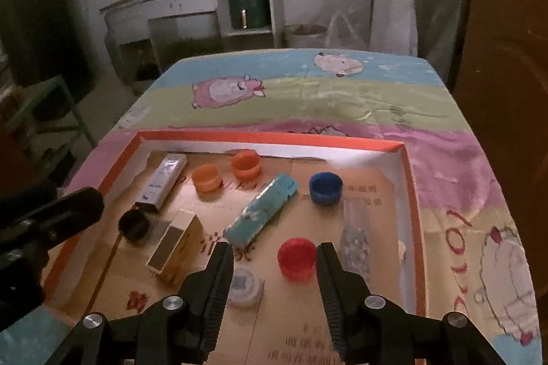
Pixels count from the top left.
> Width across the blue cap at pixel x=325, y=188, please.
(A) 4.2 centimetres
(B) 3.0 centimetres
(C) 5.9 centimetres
(B)
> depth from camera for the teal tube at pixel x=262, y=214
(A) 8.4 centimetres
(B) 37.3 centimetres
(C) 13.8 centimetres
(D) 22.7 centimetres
(D)
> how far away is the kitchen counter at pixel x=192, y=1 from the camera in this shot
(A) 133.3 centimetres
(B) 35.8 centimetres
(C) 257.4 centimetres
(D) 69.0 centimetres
(A)
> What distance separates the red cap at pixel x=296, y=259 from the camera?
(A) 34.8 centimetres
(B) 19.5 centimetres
(B)
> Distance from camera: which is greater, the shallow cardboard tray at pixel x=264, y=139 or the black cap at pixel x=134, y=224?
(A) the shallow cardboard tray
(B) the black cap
(A)
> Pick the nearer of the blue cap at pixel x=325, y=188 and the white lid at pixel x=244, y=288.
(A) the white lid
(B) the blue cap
(A)
